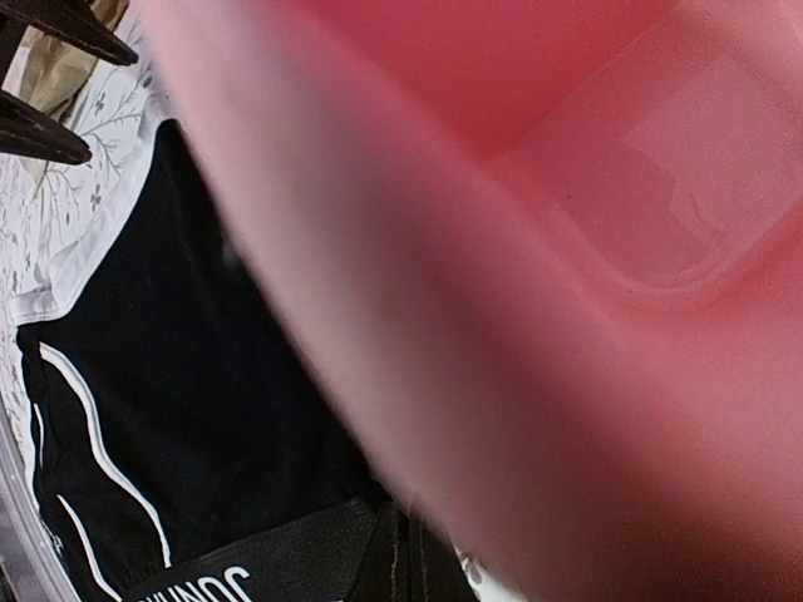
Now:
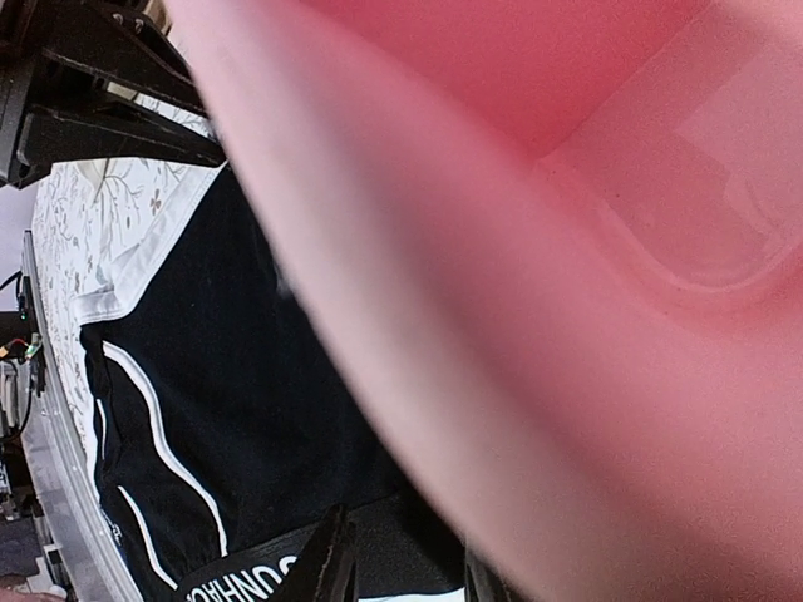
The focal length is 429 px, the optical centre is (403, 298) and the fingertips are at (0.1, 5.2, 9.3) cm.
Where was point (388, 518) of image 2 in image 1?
[338, 524]
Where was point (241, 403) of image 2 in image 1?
[181, 408]
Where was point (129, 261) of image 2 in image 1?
[67, 259]
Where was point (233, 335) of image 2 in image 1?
[173, 338]
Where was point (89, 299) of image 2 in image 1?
[27, 298]
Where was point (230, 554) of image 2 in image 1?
[173, 565]
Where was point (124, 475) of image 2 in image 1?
[63, 484]
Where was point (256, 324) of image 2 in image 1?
[196, 326]
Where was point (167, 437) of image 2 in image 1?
[105, 443]
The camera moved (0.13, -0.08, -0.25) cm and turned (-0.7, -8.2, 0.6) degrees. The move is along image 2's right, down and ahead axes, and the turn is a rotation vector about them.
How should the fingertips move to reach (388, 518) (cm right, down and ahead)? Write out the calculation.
Same point in image 1: (338, 524)
Lens distortion: too large to triangulate
Depth ~ 10.7 cm
Right of the camera ~ -0.4 cm
Down from the camera ~ 6.0 cm
Offset = (right, down, depth) - fingertips = (-0.4, 6.0, 10.7) - (0.1, 5.2, 9.3) = (-0.5, 0.8, 1.4) cm
Between the fingers? maybe
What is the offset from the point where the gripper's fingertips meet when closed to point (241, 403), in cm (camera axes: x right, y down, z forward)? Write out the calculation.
Same point in image 1: (181, 408)
Lens distortion: too large to triangulate
Depth ~ 14.8 cm
Right of the camera ~ -6.0 cm
Down from the camera ~ 3.9 cm
Offset = (right, down, depth) - fingertips = (-6.0, 3.9, 14.8) - (0.1, 5.2, 9.3) = (-6.1, -1.3, 5.5) cm
Between the fingers? no
